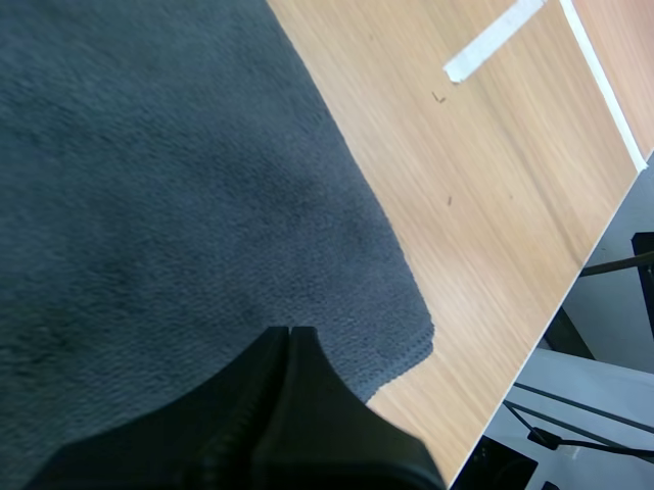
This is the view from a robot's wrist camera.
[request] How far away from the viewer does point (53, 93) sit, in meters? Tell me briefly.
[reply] From the lens, point (53, 93) is about 0.125 m away.
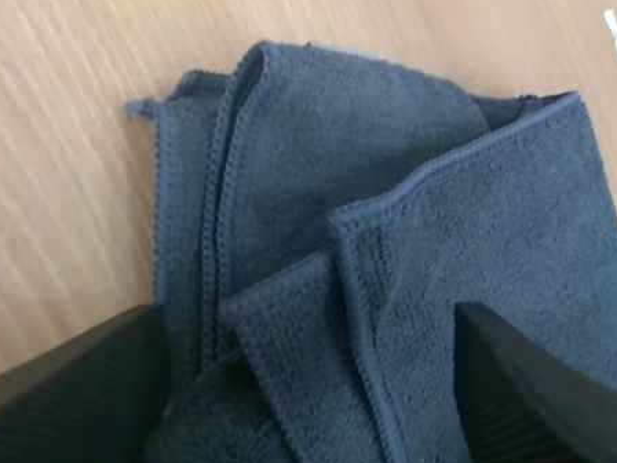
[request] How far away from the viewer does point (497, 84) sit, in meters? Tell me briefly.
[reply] From the lens, point (497, 84) is about 0.229 m away.
